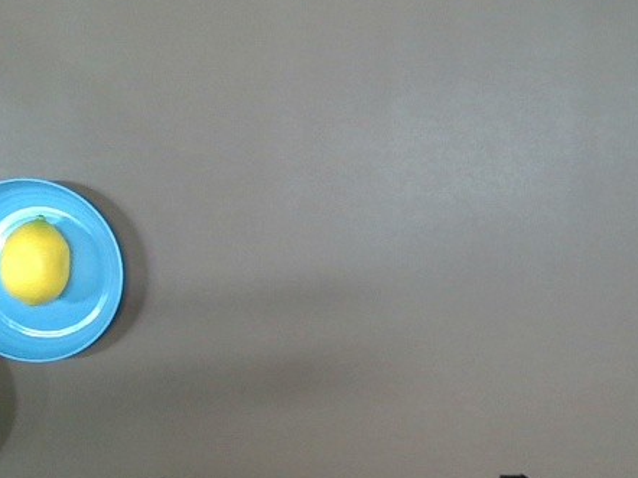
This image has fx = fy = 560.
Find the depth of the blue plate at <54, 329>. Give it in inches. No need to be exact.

The depth of the blue plate at <54, 329> is 24 in.

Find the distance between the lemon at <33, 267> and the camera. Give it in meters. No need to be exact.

The distance from the camera to the lemon at <33, 267> is 0.56 m.

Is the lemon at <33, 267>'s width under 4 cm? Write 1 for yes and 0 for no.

0

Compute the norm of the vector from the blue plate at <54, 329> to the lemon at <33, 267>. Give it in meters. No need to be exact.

Measured point to point, the blue plate at <54, 329> and the lemon at <33, 267> are 0.09 m apart.

